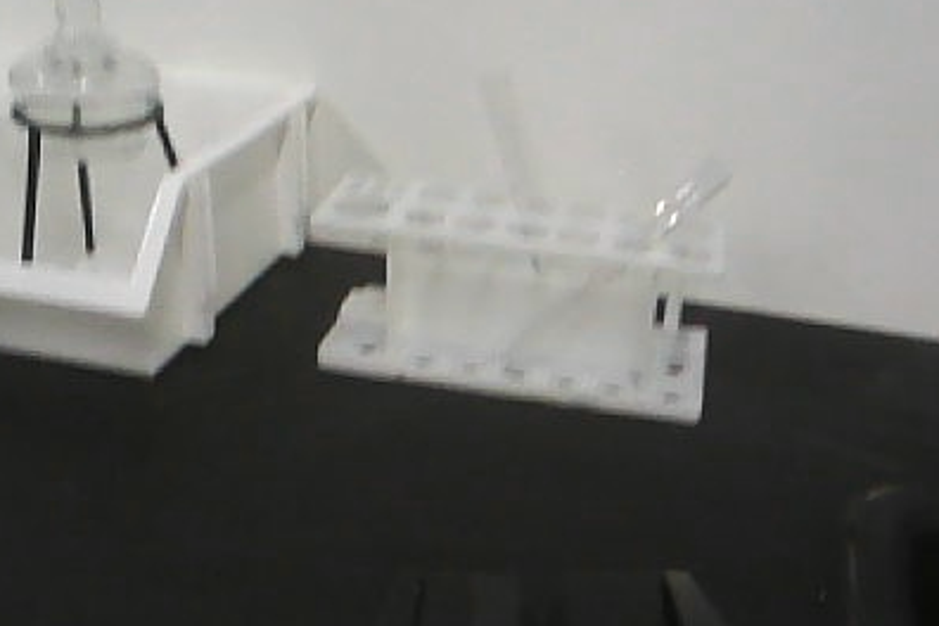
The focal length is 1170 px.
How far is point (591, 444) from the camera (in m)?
0.615
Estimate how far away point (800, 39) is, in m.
0.685
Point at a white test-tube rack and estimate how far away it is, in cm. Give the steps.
Location: (546, 304)
Opposite edges: (494, 392), (521, 209)
Size in pixels = √((521 − 494)² + (392 − 209)²) = 185 px
True size ≈ 10.2 cm
Distance from the camera = focal length × true size ÷ size in pixels = 1170 × 10.2 ÷ 185 = 64.5 cm
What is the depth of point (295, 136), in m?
0.755
